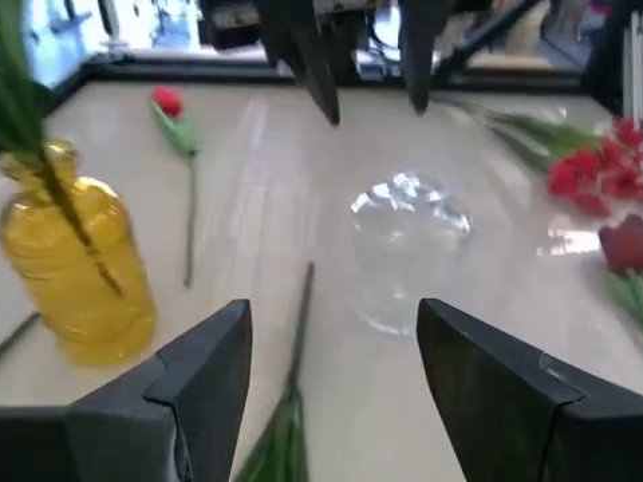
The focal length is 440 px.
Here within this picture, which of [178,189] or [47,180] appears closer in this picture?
[47,180]

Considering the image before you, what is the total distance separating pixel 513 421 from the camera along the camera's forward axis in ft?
0.226

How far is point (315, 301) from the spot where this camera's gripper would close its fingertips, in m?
0.203

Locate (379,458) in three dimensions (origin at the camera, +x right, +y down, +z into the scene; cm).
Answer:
(3.0, 11.4, 22.8)

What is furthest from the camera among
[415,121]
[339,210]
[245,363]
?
[415,121]

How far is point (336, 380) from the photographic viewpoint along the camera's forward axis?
0.262m

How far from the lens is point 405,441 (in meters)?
0.236

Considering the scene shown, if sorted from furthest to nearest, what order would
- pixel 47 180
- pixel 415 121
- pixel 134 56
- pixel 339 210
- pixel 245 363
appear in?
pixel 134 56
pixel 415 121
pixel 339 210
pixel 47 180
pixel 245 363

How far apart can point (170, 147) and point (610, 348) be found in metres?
0.438

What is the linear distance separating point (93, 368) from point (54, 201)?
0.114 metres

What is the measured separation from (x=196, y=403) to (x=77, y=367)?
0.783ft

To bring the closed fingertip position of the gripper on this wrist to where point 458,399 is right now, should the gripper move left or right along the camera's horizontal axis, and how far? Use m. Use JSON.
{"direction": "right", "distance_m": 0.024}

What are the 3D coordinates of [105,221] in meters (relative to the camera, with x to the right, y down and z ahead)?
(-0.108, -0.010, 0.211)

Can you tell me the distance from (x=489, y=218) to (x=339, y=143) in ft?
0.617

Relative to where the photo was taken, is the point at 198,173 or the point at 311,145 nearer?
the point at 198,173

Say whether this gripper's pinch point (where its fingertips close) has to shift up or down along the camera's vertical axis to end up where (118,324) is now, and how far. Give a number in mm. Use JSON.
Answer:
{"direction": "down", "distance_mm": 28}

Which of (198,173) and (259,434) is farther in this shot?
(198,173)

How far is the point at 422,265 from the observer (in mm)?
262

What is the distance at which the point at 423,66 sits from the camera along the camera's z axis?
0.253 metres

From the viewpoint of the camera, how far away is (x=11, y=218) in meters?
0.201

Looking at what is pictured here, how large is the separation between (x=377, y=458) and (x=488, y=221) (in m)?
0.247

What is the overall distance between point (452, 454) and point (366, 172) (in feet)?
0.952

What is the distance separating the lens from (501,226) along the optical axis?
0.392 meters

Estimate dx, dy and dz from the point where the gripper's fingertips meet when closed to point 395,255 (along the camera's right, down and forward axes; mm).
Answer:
(40, -12, 151)

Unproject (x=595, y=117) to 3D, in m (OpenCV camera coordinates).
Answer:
(0.359, -0.163, 0.590)

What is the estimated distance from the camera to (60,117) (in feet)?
1.711

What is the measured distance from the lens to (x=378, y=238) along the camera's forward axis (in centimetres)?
26.4
